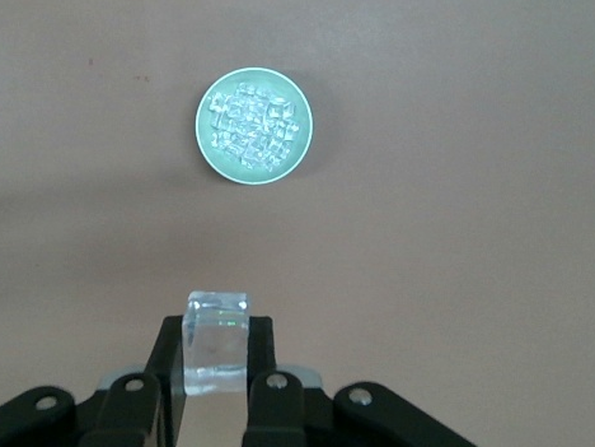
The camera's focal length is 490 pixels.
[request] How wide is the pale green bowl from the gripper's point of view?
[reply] 135 mm
